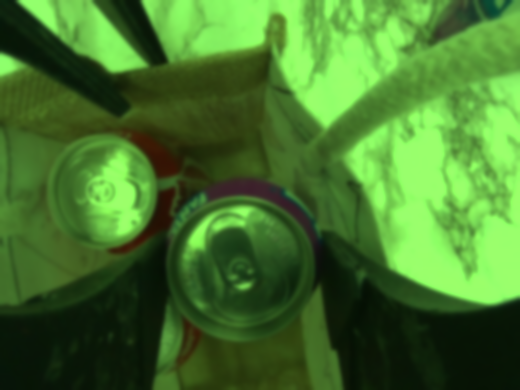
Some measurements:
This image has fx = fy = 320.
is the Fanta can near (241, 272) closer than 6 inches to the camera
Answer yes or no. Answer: Yes
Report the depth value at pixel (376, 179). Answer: 10.2 inches
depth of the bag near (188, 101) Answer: 5.2 inches
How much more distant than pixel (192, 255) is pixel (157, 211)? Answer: 1.5 inches
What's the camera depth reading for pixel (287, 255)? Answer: 4.6 inches
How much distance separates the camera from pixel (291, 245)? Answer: 4.6 inches
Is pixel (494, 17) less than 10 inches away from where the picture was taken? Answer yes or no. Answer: Yes
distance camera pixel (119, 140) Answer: 5.8 inches
